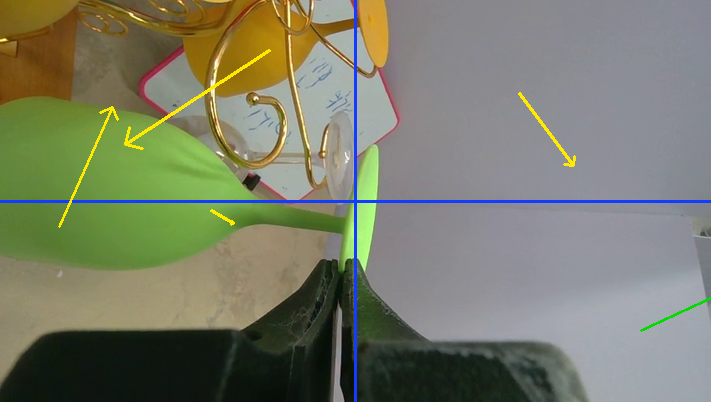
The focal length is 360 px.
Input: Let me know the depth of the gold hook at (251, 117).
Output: ~553mm
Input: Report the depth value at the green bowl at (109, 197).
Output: ~142mm
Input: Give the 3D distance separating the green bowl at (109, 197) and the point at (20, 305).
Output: ~338mm
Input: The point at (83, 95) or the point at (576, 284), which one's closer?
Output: the point at (83, 95)
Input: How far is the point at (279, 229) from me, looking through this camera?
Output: ~811mm
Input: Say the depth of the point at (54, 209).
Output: ~142mm
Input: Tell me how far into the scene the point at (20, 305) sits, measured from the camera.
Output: ~357mm
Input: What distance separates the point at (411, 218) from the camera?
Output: ~1078mm
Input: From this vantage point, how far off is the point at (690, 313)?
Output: ~782mm
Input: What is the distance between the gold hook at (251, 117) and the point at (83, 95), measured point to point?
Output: ~210mm
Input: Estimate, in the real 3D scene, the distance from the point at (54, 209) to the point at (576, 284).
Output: ~995mm
